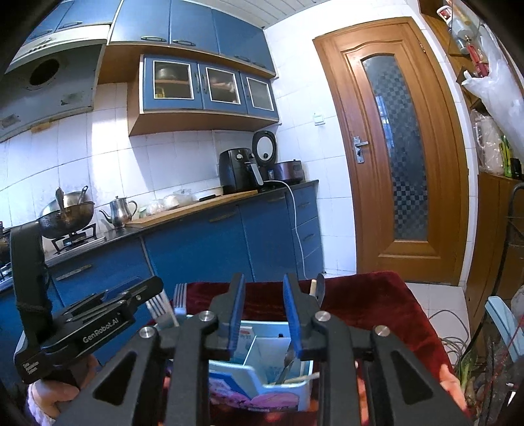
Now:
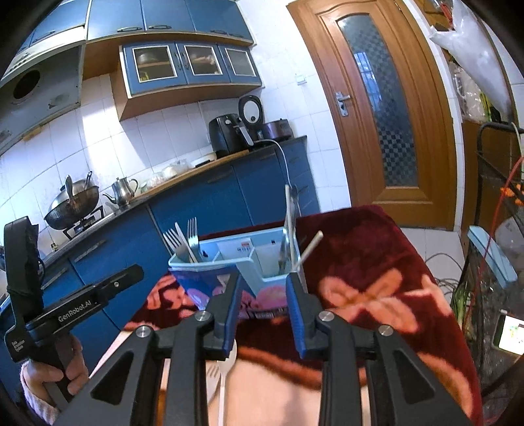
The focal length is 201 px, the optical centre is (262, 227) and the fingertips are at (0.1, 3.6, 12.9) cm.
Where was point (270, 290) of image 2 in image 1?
[269, 396]
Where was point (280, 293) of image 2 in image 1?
[281, 398]
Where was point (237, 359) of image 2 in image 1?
out of view
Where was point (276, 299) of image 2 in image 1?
[276, 402]
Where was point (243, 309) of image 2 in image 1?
[235, 403]
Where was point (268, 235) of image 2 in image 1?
[275, 327]
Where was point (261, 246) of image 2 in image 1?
[264, 338]
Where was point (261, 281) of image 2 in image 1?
[260, 387]
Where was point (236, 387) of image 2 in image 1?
out of view
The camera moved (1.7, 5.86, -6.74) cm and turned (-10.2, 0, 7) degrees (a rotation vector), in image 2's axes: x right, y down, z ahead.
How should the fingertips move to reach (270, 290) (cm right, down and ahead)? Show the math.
In image 1: (269, 396)
Lens distortion: too large to triangulate
Depth by eye ≈ 24.7 cm
Right of the camera ≈ 1.0 cm
Down from the camera ≈ 8.0 cm
Offset = (right, down, depth) - fingertips = (1.0, 8.0, 24.7) - (0.1, 3.6, 12.9) = (0.9, 4.4, 11.8) cm
If I closed now, would that point be between the fingertips? no
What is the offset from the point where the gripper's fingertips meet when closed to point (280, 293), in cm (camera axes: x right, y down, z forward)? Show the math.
In image 1: (281, 398)
Lens distortion: too large to triangulate
Depth by eye ≈ 24.9 cm
Right of the camera ≈ 2.3 cm
Down from the camera ≈ 8.5 cm
Offset = (right, down, depth) - fingertips = (2.3, 8.5, 24.9) - (0.1, 3.6, 12.9) = (2.2, 4.9, 12.0) cm
If I closed now, would that point be between the fingertips? no
